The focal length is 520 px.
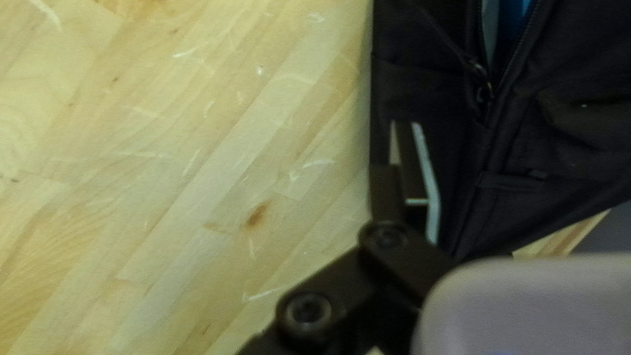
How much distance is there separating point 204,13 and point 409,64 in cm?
12.6

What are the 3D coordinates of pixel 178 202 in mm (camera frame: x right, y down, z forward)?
(-84, 15, 333)

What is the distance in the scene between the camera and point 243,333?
0.447 m

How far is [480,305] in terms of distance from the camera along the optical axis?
82mm

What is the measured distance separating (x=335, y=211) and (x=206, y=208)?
0.103m

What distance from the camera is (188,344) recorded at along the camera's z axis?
424mm

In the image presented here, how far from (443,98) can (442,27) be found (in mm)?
51

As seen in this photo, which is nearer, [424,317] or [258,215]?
[424,317]

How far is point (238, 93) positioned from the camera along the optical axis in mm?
302

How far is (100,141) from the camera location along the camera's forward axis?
28.5cm

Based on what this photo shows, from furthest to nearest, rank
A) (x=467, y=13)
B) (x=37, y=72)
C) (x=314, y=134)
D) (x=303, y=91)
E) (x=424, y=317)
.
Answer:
(x=314, y=134) → (x=303, y=91) → (x=467, y=13) → (x=37, y=72) → (x=424, y=317)

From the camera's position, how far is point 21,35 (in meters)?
0.236

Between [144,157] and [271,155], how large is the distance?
79 millimetres

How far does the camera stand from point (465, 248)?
39.6 centimetres

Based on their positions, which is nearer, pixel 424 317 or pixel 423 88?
pixel 424 317

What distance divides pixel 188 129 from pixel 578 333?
25.9cm

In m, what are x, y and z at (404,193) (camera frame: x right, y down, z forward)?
(0.022, 0.004, 0.125)

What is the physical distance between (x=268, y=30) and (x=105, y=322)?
229 mm

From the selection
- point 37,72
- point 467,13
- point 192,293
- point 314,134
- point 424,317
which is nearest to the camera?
point 424,317

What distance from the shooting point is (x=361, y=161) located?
38.3cm

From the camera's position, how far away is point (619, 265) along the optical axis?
87 mm

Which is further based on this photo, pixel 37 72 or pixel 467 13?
pixel 467 13

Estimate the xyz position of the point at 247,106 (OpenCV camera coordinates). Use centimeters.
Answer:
(-4.0, -4.2, 31.0)
